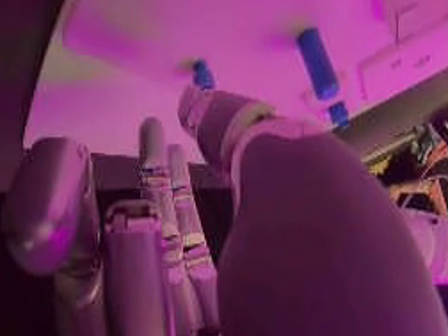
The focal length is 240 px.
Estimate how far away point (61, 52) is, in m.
0.100
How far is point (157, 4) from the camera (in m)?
0.098
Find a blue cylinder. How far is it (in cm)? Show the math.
Location: (310, 45)
Edge pixels: (306, 31), (330, 98)
Size in pixels = sqrt((330 - 306)^2 + (98 - 31)^2) = 71 px
True size ≈ 4.2 cm
Distance = focal length * true size / size in pixels = 240 * 4.2 / 71 = 14.2 cm
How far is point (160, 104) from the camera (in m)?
0.173
